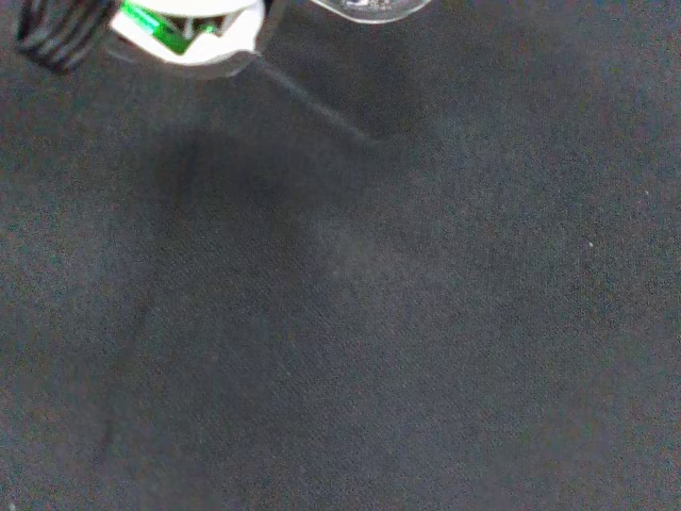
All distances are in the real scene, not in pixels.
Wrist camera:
[INFO] est. distance the spot at x=416, y=202 to the spot at x=311, y=67: 4.1 cm
[INFO] farther from viewpoint the spot at x=11, y=381 vs the spot at x=311, y=67: the spot at x=311, y=67
[INFO] Euclidean the spot at x=14, y=185–the spot at x=583, y=443: 12.6 cm
[INFO] the spot at x=197, y=379 depth value: 12.2 cm
